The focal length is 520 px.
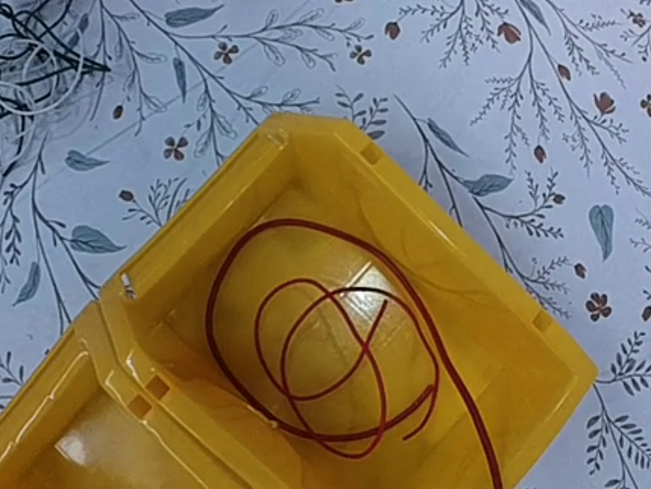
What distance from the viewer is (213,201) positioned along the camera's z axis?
0.724 ft

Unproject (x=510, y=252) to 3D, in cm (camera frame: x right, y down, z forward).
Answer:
(9.9, 0.4, 26.5)

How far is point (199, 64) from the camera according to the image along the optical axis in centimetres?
27.3

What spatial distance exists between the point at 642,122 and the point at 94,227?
1.096 ft

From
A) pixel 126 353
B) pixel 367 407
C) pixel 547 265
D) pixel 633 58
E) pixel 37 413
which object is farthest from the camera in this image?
pixel 633 58

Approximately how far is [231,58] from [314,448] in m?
0.21

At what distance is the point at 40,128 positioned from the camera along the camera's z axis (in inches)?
10.34

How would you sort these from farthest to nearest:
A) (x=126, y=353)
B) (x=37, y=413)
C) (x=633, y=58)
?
(x=633, y=58), (x=37, y=413), (x=126, y=353)

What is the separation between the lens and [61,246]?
0.25 metres

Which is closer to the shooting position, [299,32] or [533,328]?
[533,328]

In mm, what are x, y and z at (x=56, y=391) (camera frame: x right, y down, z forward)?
(-116, 63, 197)

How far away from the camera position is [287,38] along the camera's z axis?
0.28 metres

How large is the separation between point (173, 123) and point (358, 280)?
0.424 ft

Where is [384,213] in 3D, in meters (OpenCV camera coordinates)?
(0.024, -0.013, 0.207)

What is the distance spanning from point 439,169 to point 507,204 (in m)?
0.04

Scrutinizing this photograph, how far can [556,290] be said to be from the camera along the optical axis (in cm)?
26.2

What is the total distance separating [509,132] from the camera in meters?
0.28

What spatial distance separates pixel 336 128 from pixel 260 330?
108mm

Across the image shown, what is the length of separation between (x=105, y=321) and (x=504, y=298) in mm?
154

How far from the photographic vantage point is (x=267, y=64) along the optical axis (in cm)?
27.5

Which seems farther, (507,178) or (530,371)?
(507,178)

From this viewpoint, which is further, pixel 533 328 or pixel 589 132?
pixel 589 132

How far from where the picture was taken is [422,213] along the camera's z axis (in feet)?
0.60
